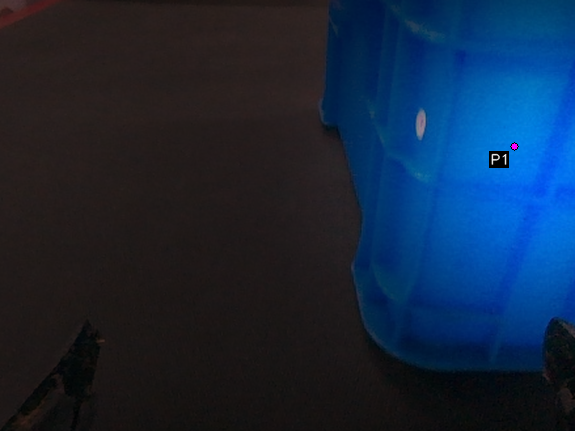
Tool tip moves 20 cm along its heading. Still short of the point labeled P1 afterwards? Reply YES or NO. NO.
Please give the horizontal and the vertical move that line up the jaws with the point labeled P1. 6.9 cm to the right, then 0.4 cm up.
